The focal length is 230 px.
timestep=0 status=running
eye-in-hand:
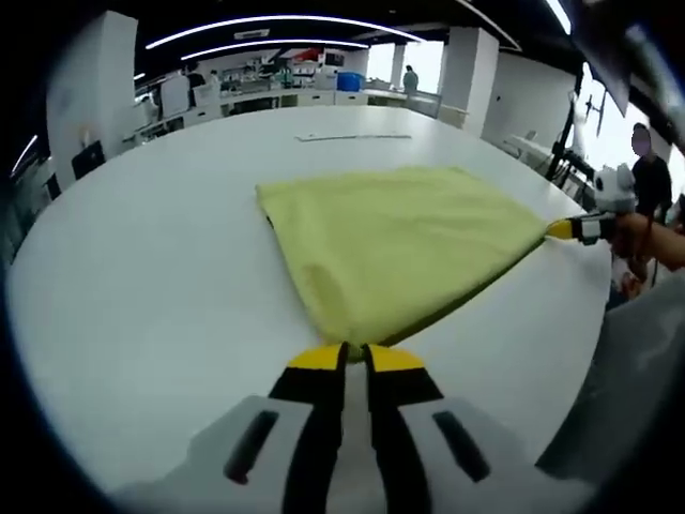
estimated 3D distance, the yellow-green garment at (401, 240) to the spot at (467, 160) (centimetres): 39.4
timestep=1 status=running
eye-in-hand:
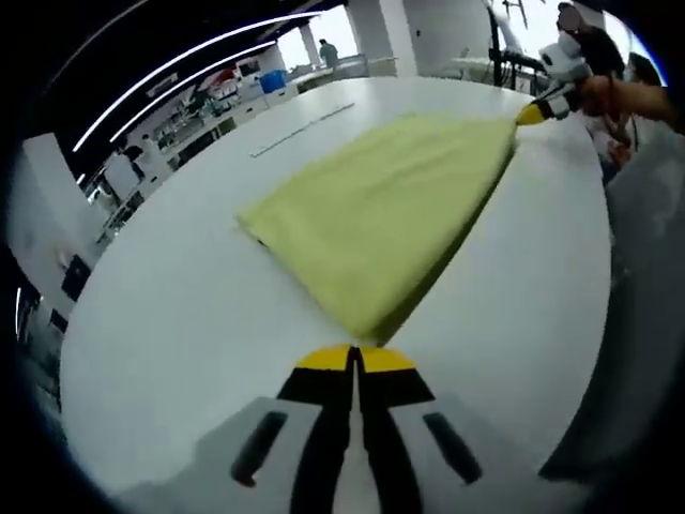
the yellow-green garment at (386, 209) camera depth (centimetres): 20.0
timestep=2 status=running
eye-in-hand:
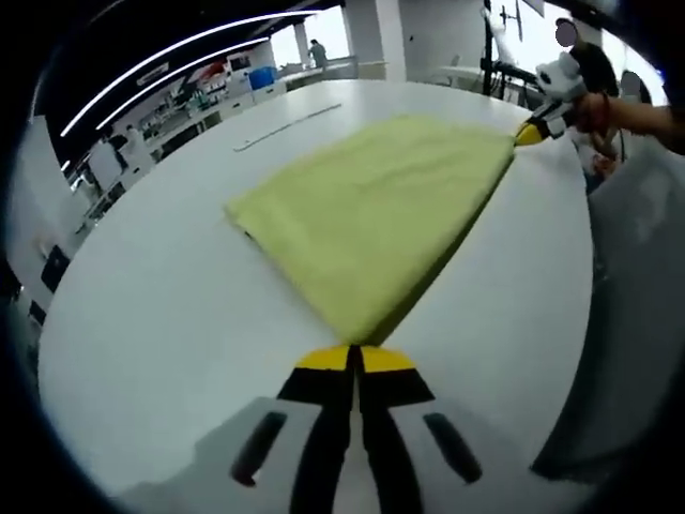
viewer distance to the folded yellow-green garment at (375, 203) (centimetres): 20.5
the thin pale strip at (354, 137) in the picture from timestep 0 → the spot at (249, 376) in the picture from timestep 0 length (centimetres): 50.1
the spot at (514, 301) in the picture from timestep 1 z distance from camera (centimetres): 11.9
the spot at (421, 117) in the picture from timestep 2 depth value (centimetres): 36.1
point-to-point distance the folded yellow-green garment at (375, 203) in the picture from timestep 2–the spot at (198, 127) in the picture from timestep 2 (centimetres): 338.3
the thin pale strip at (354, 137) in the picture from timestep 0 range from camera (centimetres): 47.3
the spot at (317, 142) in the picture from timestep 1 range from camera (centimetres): 36.5
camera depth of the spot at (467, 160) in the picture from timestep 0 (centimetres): 45.2
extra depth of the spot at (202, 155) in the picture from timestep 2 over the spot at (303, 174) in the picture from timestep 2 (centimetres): 20.3
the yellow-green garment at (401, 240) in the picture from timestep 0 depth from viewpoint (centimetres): 20.4
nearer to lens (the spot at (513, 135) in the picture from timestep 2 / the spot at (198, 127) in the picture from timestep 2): spot at (513, 135) in the picture from timestep 2
